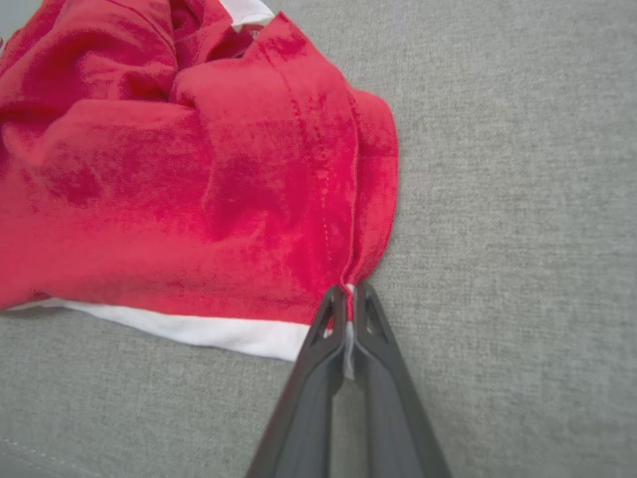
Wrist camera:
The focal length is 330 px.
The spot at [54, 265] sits 12 cm from the camera.
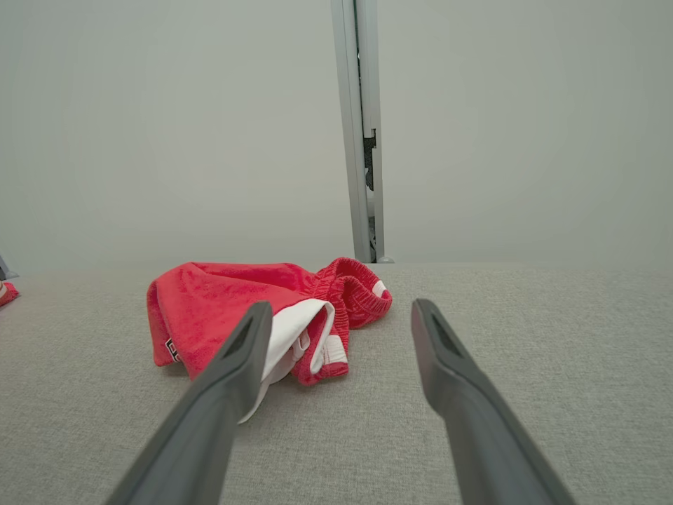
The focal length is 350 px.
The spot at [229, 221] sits 74 cm from the camera.
